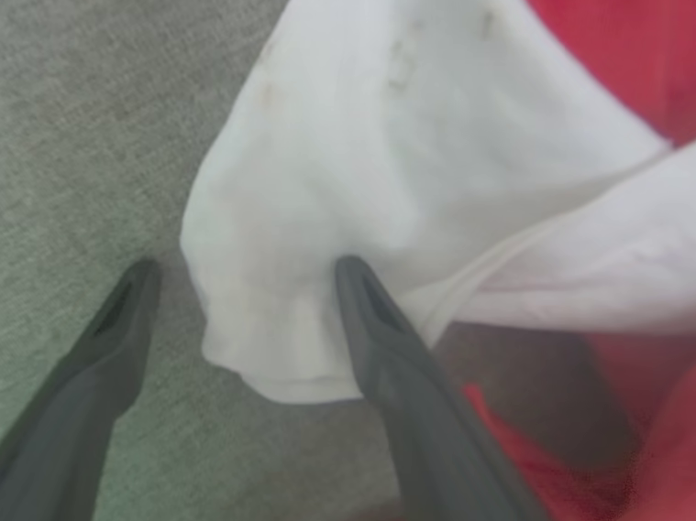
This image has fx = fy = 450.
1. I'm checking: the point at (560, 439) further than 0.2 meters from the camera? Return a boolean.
False
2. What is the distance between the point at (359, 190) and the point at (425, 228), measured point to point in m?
0.017 meters
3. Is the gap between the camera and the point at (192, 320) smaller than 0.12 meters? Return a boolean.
True
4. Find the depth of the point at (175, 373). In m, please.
0.097 meters
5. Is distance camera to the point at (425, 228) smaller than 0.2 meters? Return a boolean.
True
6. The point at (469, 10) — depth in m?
0.093 meters
